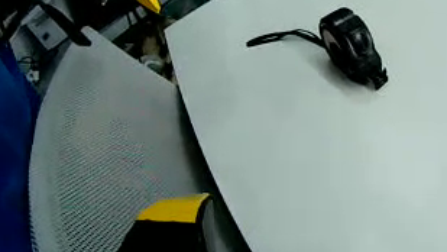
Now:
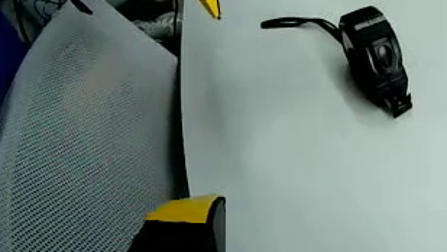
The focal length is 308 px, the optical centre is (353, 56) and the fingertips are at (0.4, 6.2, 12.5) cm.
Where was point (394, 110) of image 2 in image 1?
[375, 84]
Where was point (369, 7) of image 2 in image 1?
[342, 8]
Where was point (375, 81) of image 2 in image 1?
[356, 63]
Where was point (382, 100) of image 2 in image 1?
[364, 78]
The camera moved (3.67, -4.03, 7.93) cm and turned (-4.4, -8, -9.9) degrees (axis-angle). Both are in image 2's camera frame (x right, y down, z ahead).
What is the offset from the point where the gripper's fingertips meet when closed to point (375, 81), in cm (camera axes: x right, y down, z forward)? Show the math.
Match in image 1: (356, 63)
Lens distortion: small
Without the rotation = (356, 63) rotated by (4.4, 8, 9.9) degrees = (400, 44)
Disparity in y = 44 - 81 = -37 px
Pixels from centre = 44 - 56 = -12 px
Depth = (focal length * move down - pixels from centre * move ahead) / disparity = (308 * (-4.03) - (-12) * 7.93) / (-37) = (-1241.24 - (-95.16)) / (-37) = -1146.08 / (-37) = 31.0 cm
Right of the camera = (x - centre x) * depth / focal length = (375 - 353) * 31.0 / 308 = 2.2 cm
Down from the camera = (y - centre y) * depth / focal length = (81 - 56) * 31.0 / 308 = 2.5 cm
From the fingertips = (right, down, depth) - fingertips = (2.2, 2.5, 31.0) - (0.4, 6.2, 12.5) = (1.8, -3.7, 18.5) cm
Between the fingers? no
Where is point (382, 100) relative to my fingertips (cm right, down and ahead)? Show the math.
Match in image 1: (364, 78)
Lens distortion: small
Without the rotation = (364, 78) rotated by (4.4, 8, 9.9) degrees = (405, 60)
Disparity in y = 60 - 100 = -40 px
Pixels from centre = 60 - 56 = 4 px
Depth = (focal length * move down - pixels from centre * move ahead) / disparity = (308 * (-4.03) - 4 * 7.93) / (-40) = (-1241.24 - 31.72) / (-40) = -1272.96 / (-40) = 31.8 cm
Right of the camera = (x - centre x) * depth / focal length = (382 - 353) * 31.8 / 308 = 3.0 cm
Down from the camera = (y - centre y) * depth / focal length = (100 - 56) * 31.8 / 308 = 4.5 cm
From the fingertips = (right, down, depth) - fingertips = (3.0, 4.5, 31.8) - (0.4, 6.2, 12.5) = (2.6, -1.7, 19.3) cm
Between the fingers? no
